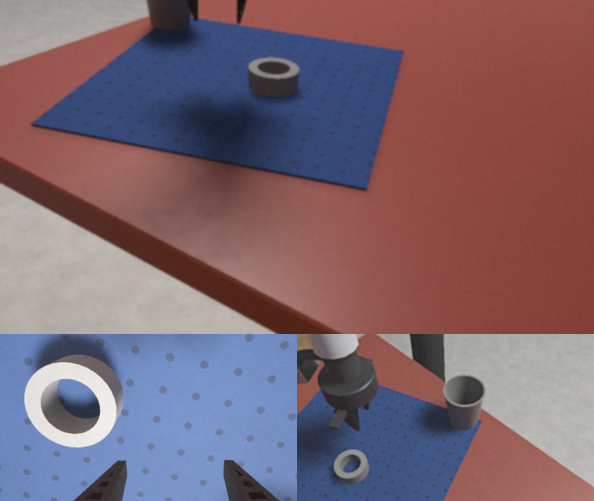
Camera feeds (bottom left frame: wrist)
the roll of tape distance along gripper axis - 5 cm
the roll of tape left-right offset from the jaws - left by 7 cm
